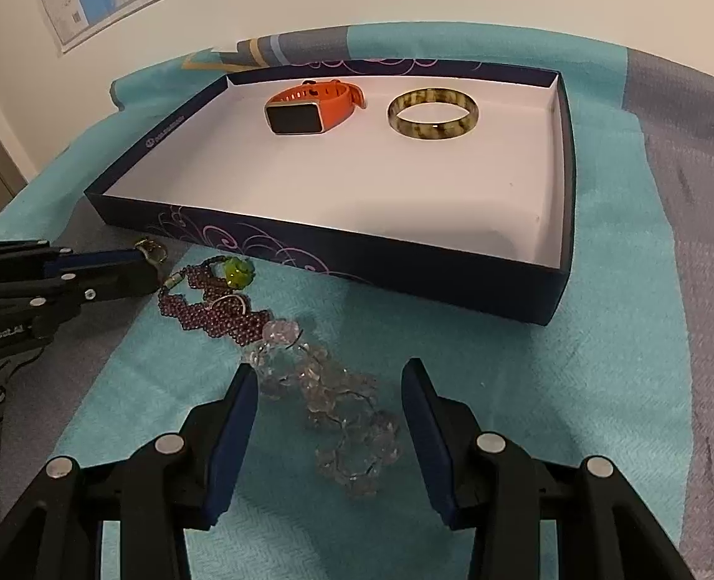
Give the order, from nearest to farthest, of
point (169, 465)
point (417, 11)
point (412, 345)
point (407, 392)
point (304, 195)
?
1. point (169, 465)
2. point (407, 392)
3. point (412, 345)
4. point (304, 195)
5. point (417, 11)

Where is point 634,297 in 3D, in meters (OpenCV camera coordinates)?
(0.120, 0.004, 0.133)

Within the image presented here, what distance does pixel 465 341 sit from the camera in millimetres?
138

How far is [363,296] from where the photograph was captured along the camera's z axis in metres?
0.160

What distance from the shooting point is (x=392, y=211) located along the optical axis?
18.8 cm

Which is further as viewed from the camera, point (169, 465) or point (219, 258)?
point (219, 258)

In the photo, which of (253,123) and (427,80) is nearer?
(427,80)

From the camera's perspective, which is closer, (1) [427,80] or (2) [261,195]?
(2) [261,195]

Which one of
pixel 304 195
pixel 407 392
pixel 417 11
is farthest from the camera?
pixel 417 11

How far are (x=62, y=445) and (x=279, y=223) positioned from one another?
0.152 metres

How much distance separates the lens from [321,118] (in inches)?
9.38

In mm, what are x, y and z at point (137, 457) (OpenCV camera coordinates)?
(-46, 36, 66)

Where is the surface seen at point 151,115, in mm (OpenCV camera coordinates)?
(-252, -217, 389)

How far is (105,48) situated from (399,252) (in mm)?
652

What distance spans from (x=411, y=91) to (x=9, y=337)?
28.2 centimetres

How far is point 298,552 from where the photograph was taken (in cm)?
10.0

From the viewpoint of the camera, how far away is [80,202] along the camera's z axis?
0.907 feet

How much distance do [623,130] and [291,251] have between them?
0.758ft

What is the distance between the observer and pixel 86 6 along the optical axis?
0.370 metres

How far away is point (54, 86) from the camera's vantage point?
0.566 m

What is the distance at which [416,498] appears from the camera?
0.107m

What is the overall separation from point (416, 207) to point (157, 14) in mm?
474

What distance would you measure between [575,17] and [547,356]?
287 millimetres
